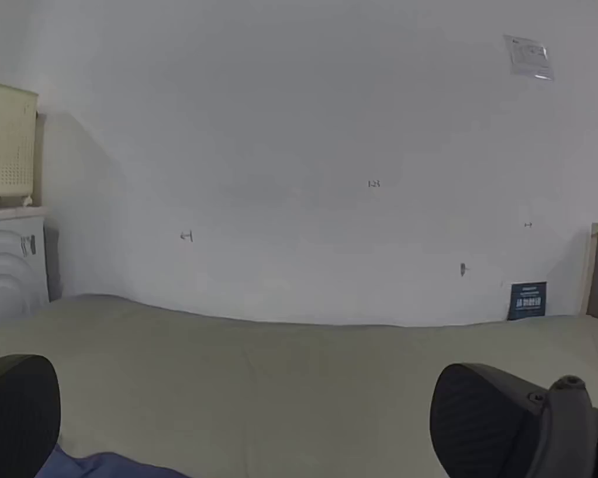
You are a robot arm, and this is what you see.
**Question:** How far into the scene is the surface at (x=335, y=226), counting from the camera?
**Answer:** Estimated at 111.1 cm.

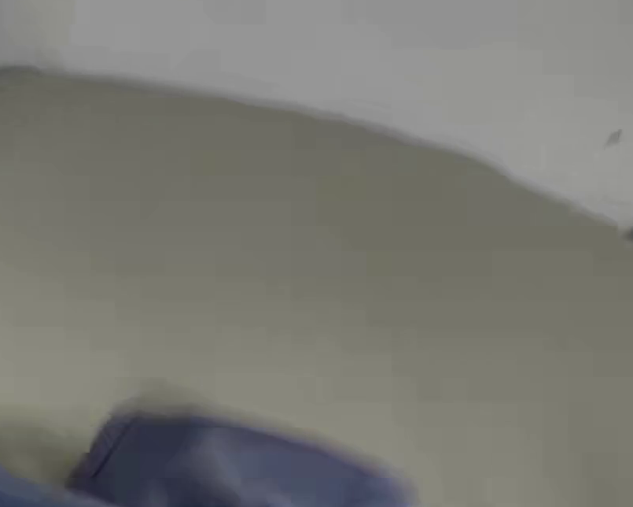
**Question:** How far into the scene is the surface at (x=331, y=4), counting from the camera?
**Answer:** Estimated at 80.4 cm.

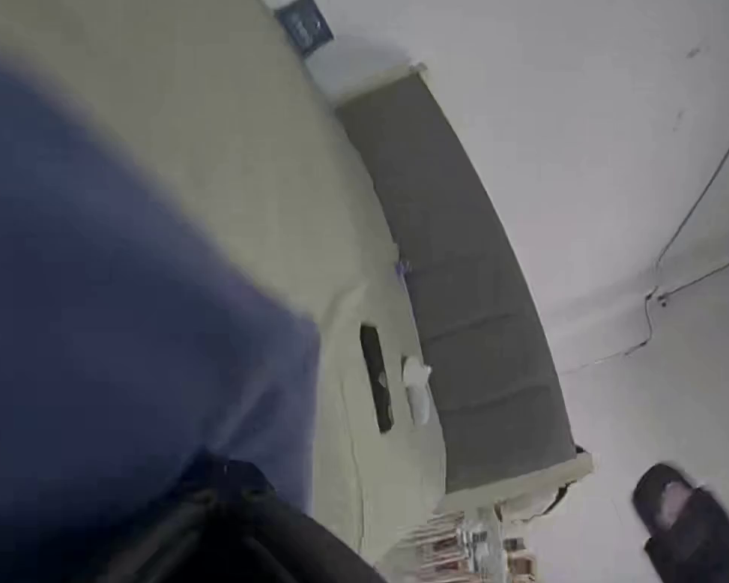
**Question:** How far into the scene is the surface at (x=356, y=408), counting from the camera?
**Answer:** Estimated at 47.1 cm.

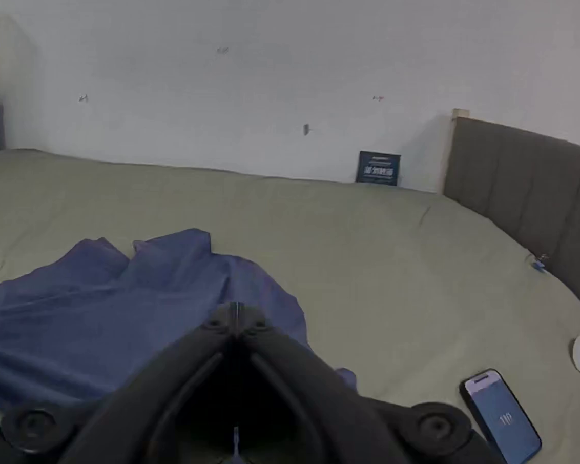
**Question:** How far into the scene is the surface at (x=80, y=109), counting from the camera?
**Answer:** Estimated at 98.3 cm.

